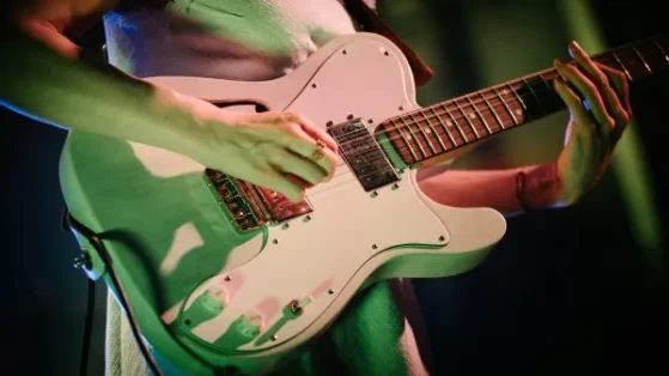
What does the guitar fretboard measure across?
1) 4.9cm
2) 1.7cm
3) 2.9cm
1
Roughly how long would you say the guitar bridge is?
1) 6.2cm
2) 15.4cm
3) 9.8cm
3
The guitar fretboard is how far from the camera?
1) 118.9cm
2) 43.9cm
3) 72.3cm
3
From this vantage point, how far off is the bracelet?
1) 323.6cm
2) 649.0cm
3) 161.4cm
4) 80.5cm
4
